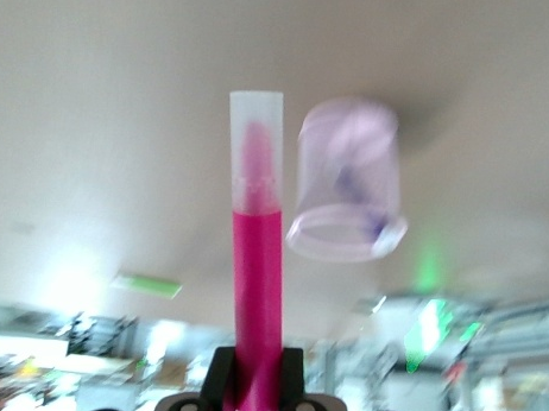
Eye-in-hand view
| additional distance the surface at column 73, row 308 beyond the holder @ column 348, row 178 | 94.4 centimeters |
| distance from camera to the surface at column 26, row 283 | 105.1 centimeters |
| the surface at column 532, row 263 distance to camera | 67.6 centimeters |
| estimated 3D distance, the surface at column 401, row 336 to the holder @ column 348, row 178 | 63.1 centimeters |
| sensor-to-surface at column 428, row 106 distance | 36.4 centimeters |
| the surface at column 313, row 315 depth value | 114.4 centimeters |
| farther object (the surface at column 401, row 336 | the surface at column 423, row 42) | the surface at column 401, row 336 |
